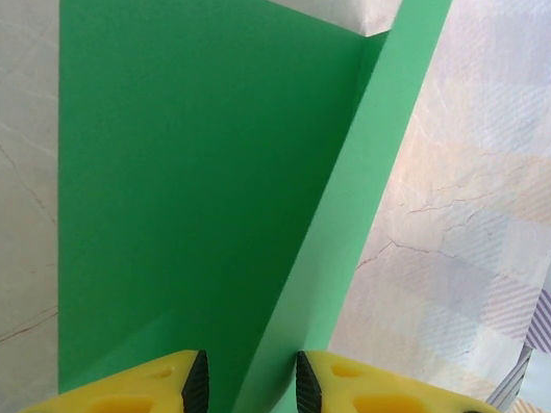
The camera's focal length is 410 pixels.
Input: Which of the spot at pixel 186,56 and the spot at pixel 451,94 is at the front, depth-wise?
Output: spot at pixel 186,56
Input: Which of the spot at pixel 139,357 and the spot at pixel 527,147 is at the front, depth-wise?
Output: spot at pixel 139,357
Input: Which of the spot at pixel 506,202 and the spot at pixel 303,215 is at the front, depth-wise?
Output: spot at pixel 303,215
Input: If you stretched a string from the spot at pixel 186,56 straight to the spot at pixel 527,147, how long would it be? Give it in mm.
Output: 291
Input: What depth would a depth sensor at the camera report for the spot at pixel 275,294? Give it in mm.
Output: 137
